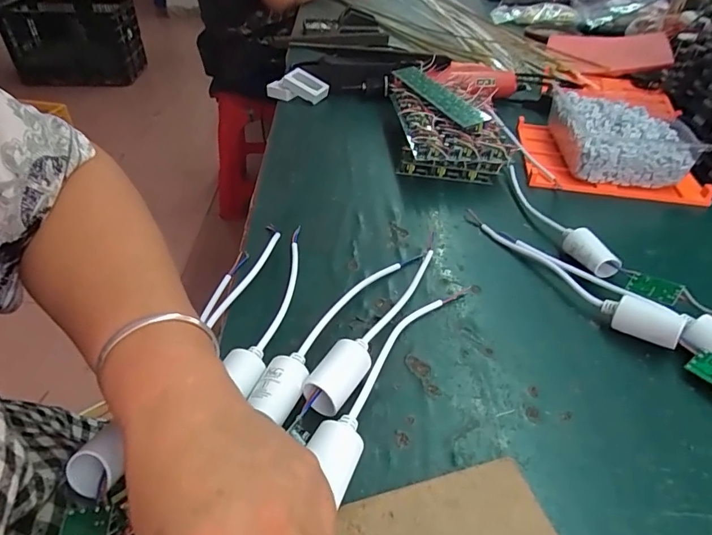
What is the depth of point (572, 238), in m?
0.432
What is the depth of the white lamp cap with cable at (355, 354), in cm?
34.2
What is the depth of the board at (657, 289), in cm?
36.6
